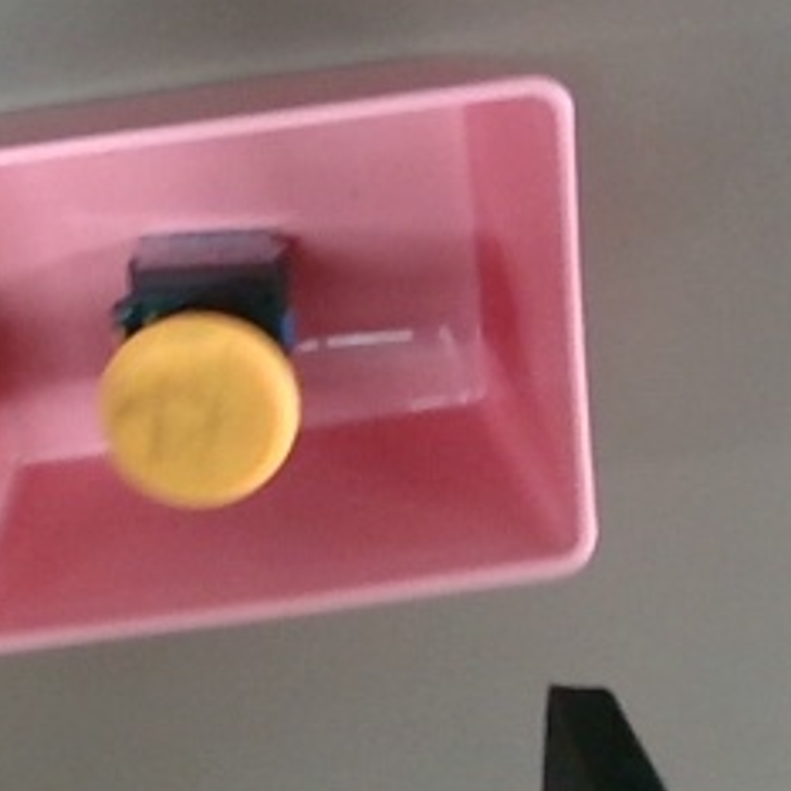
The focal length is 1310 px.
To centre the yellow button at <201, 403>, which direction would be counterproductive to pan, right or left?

right

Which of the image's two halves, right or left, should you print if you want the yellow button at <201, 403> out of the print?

right

